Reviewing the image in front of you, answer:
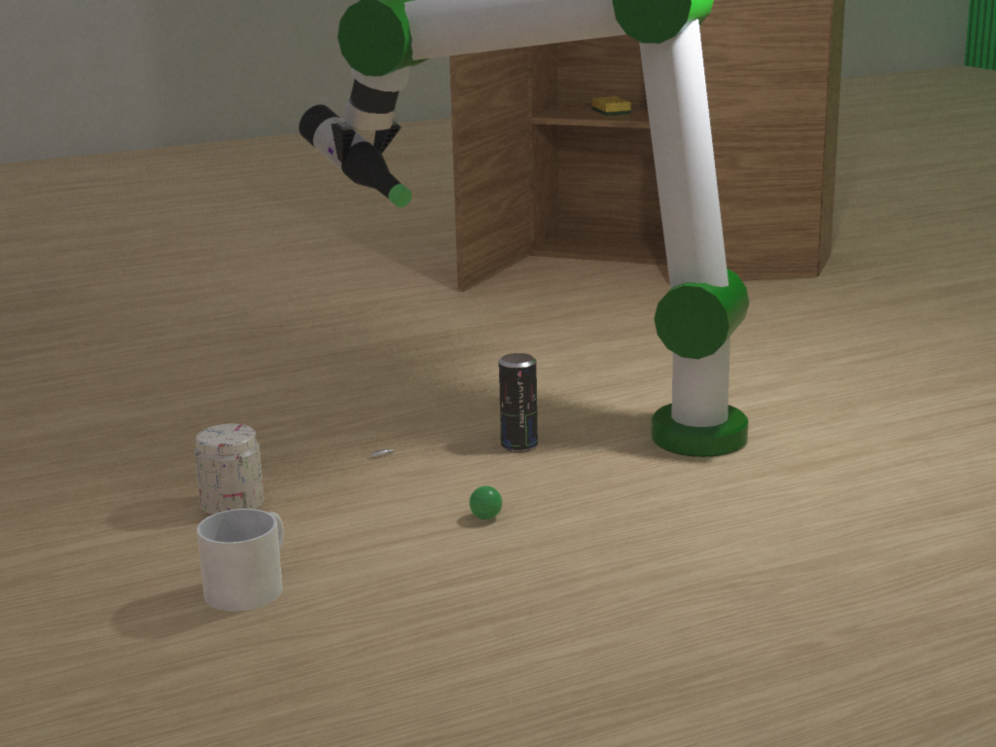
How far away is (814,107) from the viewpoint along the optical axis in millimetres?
2698

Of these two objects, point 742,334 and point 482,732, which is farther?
point 742,334

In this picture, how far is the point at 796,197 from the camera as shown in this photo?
2.755m

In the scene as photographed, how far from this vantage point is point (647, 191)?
3.069 m

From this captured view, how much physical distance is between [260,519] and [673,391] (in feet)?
2.140

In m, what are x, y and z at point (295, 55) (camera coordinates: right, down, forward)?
(-0.626, -0.980, 4.402)

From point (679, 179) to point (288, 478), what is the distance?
0.668m

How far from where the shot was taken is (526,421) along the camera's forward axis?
200.8cm

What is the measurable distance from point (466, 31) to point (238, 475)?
670 mm

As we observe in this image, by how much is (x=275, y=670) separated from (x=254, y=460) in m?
0.408

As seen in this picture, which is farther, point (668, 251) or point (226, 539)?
point (668, 251)

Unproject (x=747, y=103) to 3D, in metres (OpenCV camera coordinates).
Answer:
(0.470, -0.508, 2.686)

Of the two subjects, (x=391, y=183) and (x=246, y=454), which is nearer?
(x=246, y=454)

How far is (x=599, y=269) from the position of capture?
2.911 meters

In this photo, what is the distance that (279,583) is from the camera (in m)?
1.645

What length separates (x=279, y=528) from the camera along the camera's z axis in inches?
66.91

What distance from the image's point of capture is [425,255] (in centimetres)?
305.3

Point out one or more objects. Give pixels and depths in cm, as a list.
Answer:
- mug (242, 562): 159.6 cm
- jar (229, 468): 181.9 cm
